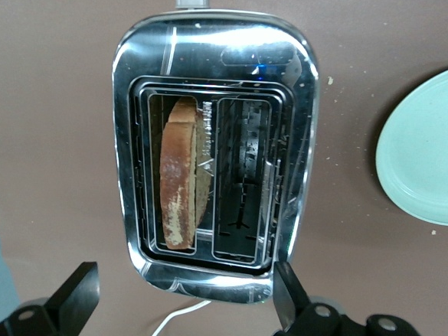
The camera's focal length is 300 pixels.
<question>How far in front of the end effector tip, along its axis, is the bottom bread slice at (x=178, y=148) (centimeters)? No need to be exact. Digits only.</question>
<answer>3</answer>
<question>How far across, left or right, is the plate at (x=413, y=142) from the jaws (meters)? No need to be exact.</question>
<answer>right: 0.26</answer>
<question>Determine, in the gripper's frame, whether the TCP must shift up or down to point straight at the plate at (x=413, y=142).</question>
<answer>up</answer>
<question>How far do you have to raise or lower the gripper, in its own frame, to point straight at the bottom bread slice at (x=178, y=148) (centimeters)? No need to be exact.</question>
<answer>up: 6</answer>
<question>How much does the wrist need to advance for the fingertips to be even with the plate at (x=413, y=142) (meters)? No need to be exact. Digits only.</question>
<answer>0.20</answer>
